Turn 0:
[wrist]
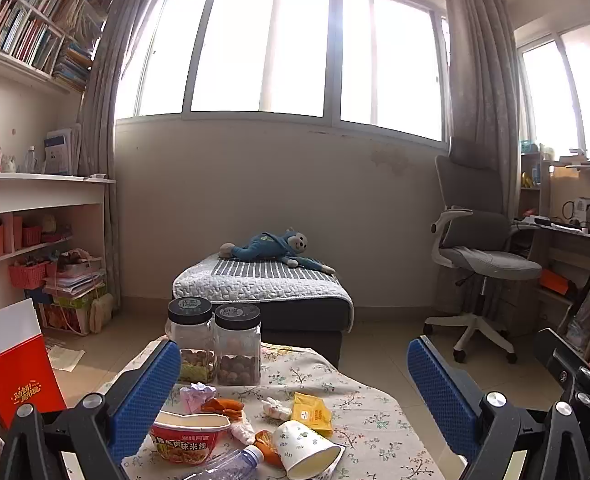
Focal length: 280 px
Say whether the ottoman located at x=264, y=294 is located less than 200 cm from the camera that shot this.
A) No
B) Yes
B
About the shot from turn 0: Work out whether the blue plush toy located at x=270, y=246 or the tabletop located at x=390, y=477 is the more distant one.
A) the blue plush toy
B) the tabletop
A
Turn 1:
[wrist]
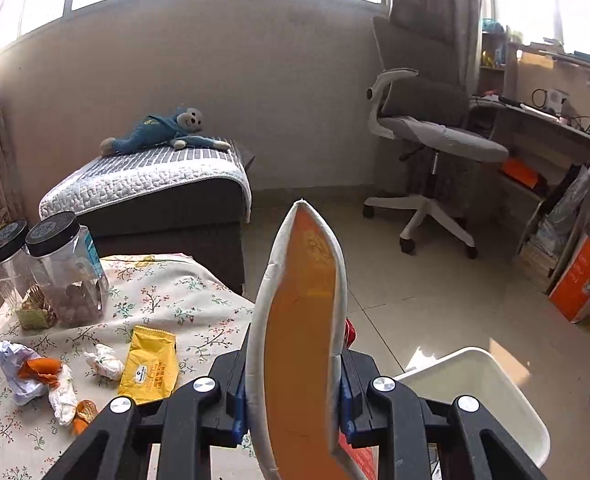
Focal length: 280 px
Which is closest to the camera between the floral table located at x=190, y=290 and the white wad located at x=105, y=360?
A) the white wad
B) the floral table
A
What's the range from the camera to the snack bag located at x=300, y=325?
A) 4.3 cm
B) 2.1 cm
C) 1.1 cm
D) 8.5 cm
D
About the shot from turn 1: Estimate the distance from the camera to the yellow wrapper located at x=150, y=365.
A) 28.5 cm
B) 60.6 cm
A
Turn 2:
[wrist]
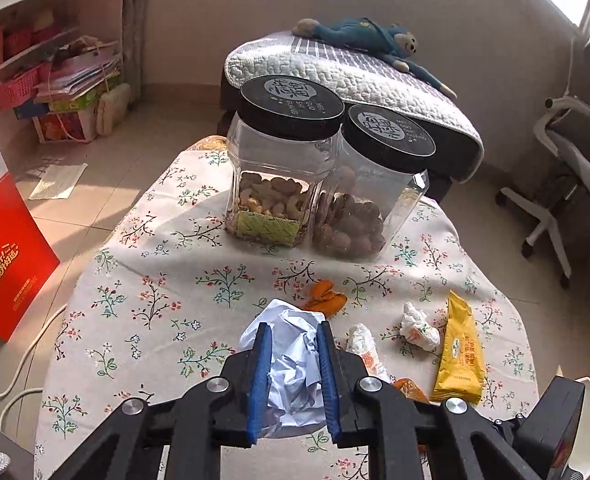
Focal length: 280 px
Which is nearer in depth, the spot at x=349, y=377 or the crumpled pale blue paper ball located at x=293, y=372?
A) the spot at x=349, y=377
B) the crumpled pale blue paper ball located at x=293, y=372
A
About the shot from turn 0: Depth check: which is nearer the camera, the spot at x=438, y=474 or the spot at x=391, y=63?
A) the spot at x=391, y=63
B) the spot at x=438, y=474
B
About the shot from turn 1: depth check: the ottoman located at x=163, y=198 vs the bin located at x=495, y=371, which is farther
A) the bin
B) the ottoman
B
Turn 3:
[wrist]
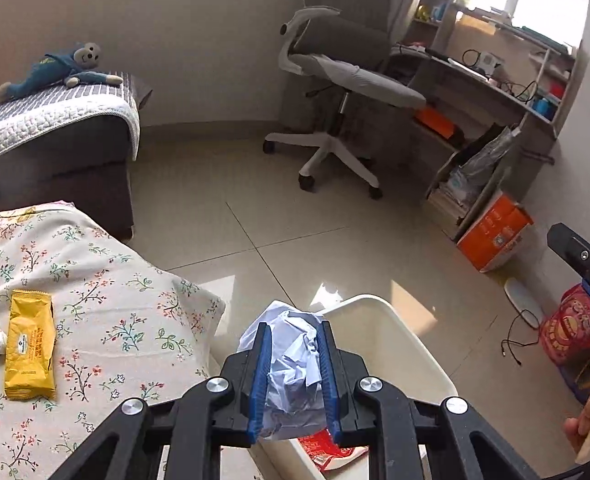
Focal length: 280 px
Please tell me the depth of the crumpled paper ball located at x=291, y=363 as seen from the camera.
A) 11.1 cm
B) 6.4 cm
A
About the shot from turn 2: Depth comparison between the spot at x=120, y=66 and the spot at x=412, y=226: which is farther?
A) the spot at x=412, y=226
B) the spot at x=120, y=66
B
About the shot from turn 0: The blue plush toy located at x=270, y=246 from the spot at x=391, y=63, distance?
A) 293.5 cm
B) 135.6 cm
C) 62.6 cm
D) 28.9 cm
B
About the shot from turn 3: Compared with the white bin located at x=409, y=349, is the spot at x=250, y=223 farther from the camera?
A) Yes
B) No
A
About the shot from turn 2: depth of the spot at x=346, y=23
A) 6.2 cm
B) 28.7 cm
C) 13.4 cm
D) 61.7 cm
D
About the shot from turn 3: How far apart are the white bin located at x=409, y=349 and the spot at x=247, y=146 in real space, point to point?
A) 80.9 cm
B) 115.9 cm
B
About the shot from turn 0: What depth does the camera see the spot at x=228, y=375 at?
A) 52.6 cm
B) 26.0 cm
A
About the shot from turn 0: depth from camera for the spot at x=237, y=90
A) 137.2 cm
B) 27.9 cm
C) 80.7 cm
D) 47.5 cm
A
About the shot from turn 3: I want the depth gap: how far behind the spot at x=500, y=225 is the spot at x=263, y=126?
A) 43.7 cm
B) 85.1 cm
A
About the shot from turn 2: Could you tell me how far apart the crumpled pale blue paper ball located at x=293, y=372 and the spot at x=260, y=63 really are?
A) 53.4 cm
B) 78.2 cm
A
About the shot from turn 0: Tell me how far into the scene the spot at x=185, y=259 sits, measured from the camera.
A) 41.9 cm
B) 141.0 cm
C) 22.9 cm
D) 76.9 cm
B
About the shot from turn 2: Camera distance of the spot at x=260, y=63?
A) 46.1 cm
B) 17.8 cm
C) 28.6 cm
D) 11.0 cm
A
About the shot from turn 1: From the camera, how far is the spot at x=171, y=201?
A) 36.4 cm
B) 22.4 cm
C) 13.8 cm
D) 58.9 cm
D
